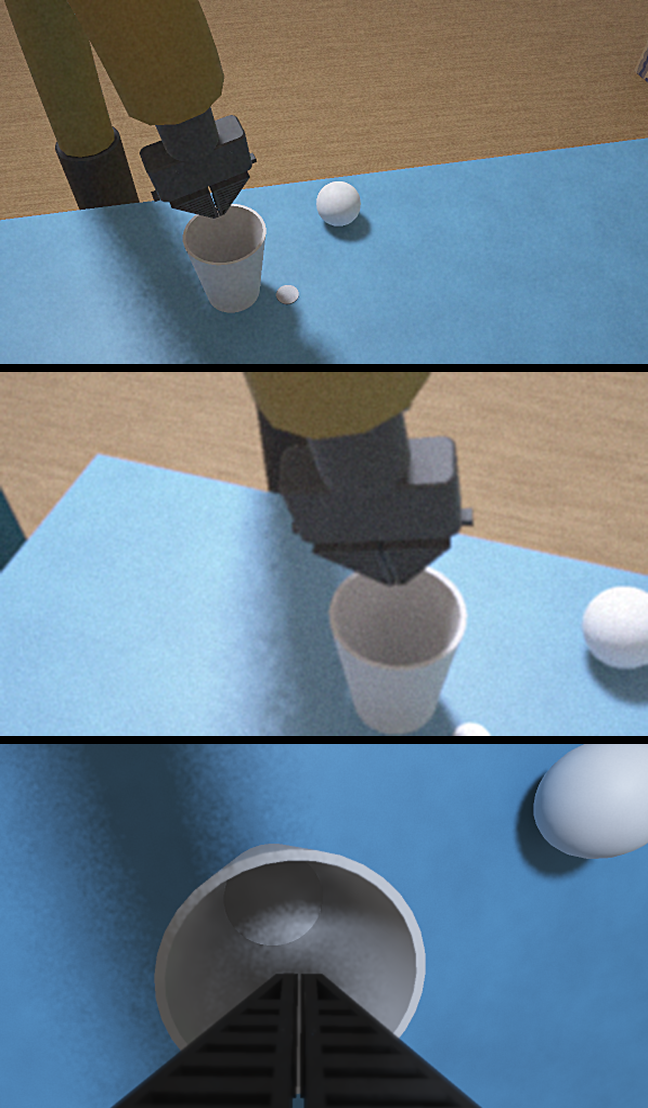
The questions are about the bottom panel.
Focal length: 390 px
left or right of the gripper, the ball?
(a) right
(b) left

a

How far is the ball in front of your fingers, counting only the direction they point?
(a) 95 mm
(b) 189 mm
(c) 376 mm
(d) 748 mm

a

Figure out if the end effector must move up or down in its own image frame to point at the ball.
(a) up
(b) down

a

